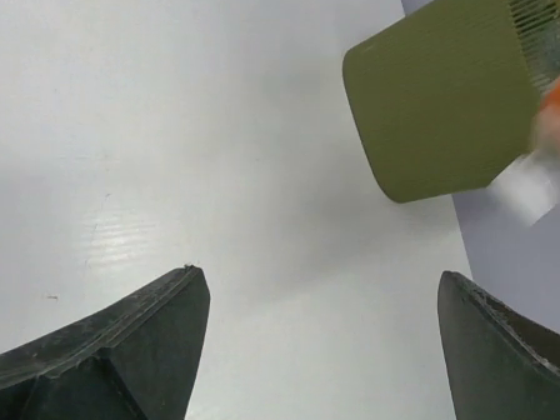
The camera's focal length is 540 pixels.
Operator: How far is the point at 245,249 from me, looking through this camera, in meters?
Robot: The depth is 0.442 meters.
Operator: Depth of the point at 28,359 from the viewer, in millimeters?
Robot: Looks like 87 millimeters.
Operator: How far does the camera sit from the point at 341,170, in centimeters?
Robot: About 57.6 centimeters from the camera.
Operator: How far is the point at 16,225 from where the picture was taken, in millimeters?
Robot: It's 316 millimeters away.
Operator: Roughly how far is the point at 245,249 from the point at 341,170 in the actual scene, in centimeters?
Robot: Just about 18.0 centimeters.
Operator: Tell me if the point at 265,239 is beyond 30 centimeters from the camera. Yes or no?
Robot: Yes.
